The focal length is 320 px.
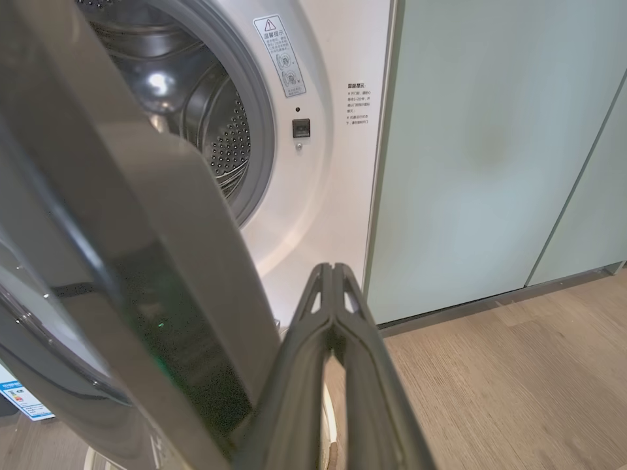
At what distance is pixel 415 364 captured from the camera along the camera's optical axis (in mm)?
662

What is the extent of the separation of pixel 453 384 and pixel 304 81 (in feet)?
2.020

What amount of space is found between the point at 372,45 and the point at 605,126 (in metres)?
0.470

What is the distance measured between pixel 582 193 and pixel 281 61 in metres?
0.621

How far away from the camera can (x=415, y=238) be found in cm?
52.8

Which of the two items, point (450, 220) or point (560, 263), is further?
point (560, 263)

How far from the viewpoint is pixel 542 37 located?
378 mm

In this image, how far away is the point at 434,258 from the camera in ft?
1.878

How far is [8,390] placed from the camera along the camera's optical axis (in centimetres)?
50.5

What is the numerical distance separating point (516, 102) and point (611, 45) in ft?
0.568

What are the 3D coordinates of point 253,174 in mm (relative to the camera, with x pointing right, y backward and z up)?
(-75, -408, 75)

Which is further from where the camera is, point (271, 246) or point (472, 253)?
point (472, 253)

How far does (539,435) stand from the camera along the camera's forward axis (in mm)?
541

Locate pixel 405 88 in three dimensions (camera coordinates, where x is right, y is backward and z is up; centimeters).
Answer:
(11.1, -37.4, 17.6)

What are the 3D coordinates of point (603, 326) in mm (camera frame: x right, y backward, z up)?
(715, -727, -227)

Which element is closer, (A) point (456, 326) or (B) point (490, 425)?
(B) point (490, 425)

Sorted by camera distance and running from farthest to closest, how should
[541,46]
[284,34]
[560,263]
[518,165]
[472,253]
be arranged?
1. [560,263]
2. [472,253]
3. [518,165]
4. [541,46]
5. [284,34]

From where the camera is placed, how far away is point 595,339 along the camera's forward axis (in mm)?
697

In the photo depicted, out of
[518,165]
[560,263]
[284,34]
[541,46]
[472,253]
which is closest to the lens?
[284,34]

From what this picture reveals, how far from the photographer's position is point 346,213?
45.8 cm

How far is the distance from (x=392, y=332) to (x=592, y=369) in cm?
43.2

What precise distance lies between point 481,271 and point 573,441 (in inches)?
13.22

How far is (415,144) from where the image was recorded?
0.421 m
